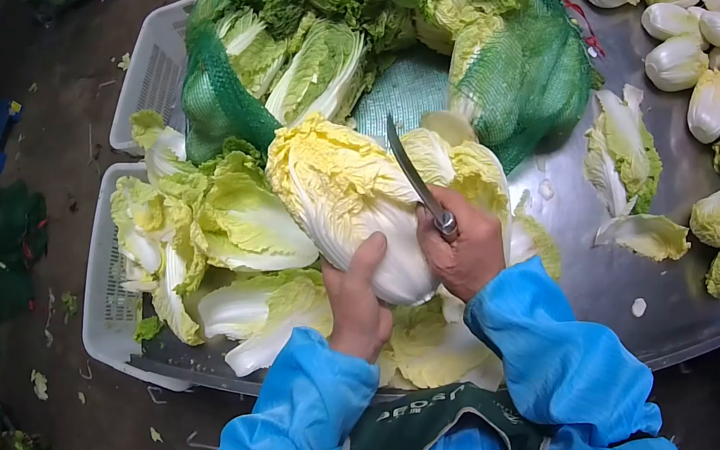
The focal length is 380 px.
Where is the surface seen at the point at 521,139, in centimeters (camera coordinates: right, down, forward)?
(24.8, -12.4, 52.2)

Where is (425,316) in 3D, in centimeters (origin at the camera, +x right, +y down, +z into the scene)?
(9.8, 13.8, 54.4)

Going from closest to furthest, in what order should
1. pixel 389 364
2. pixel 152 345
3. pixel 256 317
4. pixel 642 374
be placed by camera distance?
pixel 642 374, pixel 389 364, pixel 256 317, pixel 152 345

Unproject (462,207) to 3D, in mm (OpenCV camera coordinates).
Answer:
(88, -14, 312)

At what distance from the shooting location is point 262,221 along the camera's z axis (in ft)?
1.962

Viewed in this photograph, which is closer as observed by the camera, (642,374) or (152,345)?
(642,374)

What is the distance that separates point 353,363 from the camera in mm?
323

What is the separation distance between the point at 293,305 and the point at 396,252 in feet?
0.888

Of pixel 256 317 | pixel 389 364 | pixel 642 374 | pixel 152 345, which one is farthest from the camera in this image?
pixel 152 345

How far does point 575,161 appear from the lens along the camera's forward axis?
57.4 centimetres

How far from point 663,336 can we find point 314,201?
2.137 feet

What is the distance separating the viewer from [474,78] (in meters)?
0.517

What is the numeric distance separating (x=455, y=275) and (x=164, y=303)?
1.630ft

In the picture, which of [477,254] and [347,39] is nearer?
[477,254]

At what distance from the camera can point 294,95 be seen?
565mm

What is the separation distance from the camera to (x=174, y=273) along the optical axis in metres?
0.575

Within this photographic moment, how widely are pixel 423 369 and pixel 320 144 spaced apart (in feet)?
1.168

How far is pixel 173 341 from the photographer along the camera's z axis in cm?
60.1

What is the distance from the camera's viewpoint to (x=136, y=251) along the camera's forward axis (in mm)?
592

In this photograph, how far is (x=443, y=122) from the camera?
54.8 centimetres

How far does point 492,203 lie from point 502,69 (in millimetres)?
209

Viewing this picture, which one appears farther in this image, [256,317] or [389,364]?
[256,317]

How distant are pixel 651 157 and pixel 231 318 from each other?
0.778m
